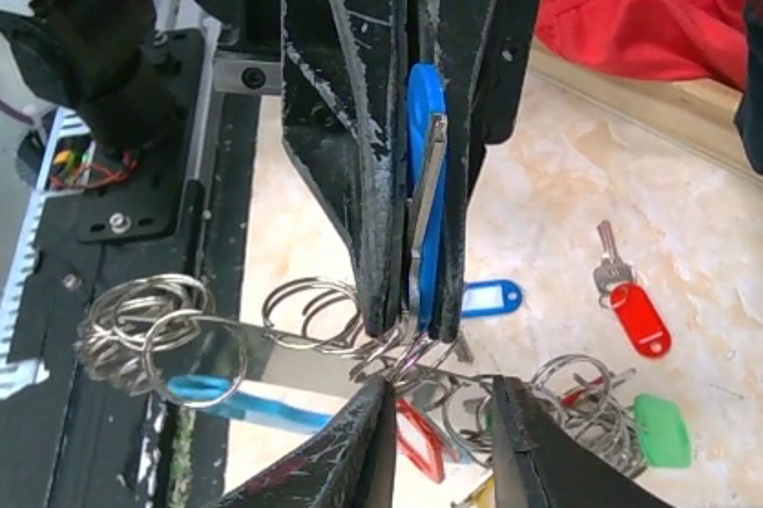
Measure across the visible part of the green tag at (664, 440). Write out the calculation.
Real size ≈ 3.8 cm
Edge pixels: (655, 396), (670, 466)
Apparent size = √((670 − 655)² + (466 − 396)²) = 72 px
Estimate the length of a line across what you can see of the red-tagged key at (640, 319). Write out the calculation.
Real size ≈ 4.7 cm
Edge pixels: (620, 286), (661, 355)
Apparent size = √((661 − 620)² + (355 − 286)²) = 80 px
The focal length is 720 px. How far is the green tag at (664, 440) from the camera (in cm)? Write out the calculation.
Depth = focal length × real size ÷ apparent size = 720 × 3.8 ÷ 72 = 38.0 cm
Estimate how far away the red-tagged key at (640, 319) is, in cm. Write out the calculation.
Depth = focal length × real size ÷ apparent size = 720 × 4.7 ÷ 80 = 42.3 cm
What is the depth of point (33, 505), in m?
0.407
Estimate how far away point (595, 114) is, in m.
0.493
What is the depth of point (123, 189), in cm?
50.6
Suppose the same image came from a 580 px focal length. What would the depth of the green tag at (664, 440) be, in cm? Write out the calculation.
Depth = focal length × real size ÷ apparent size = 580 × 3.8 ÷ 72 = 30.6 cm
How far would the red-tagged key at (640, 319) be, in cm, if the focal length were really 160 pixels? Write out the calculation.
Depth = focal length × real size ÷ apparent size = 160 × 4.7 ÷ 80 = 9.4 cm
